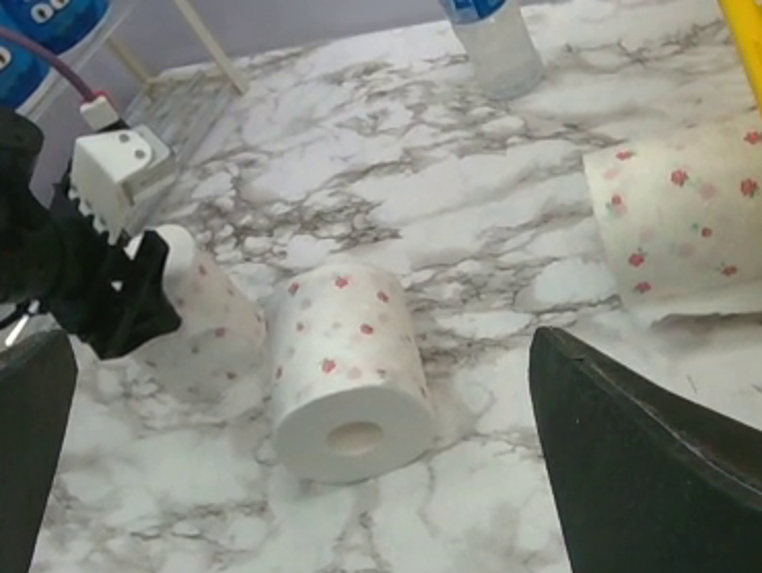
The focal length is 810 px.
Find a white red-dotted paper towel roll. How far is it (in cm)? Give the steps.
Pixel: (705, 227)
Endpoints: (682, 132), (727, 312)
Size in the image = √((727 - 682)² + (312 - 132)²) = 186 px
Actual size ≈ 11.5 cm
Distance = focal length · actual size / size in the image = 810 · 11.5 / 186 = 50.1 cm
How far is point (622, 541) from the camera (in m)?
0.10
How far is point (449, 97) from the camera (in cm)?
82.9
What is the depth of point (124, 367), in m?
0.79
